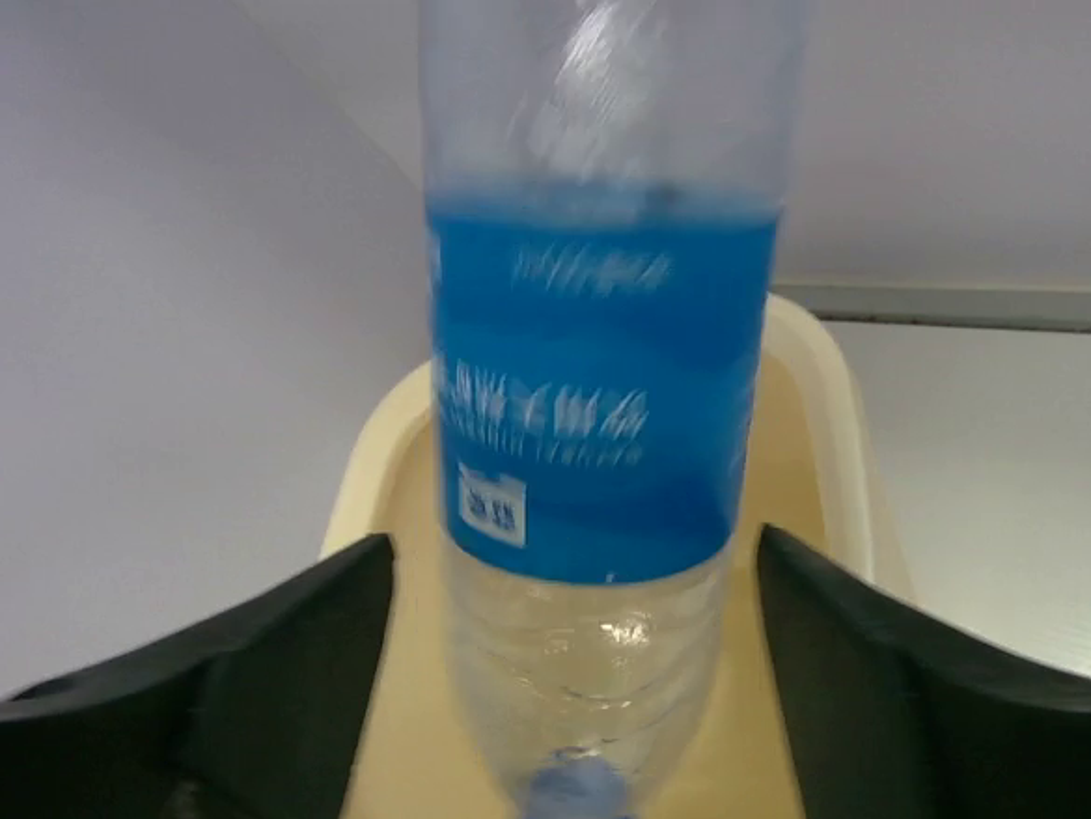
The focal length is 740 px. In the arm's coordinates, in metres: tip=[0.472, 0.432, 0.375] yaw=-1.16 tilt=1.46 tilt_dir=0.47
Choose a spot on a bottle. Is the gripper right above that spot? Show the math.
Bottle: at (603, 308)
Going straight down, the gripper lands at: (574, 548)
Gap right in the picture ≈ 0.028 m
Gap up in the picture ≈ 0.021 m
Picture right, in the arm's axes = (cos(yaw), sin(yaw)) = (cos(-1.16), sin(-1.16)) = (0.399, -0.917)
Picture up, in the arm's axes = (-sin(yaw), cos(yaw)) = (0.917, 0.399)
Move = gap right × picture right + gap up × picture up = 0.028 × (0.399, -0.917) + 0.021 × (0.917, 0.399) = (0.030, -0.017) m
Goal = tip + move = (0.472, 0.432) + (0.030, -0.017) = (0.502, 0.415) m
Distance to move = √(0.030² + (-0.017)²) = 0.034 m
Lined up (within 0.02 m)? 0.034 ≥ 0.02, so no
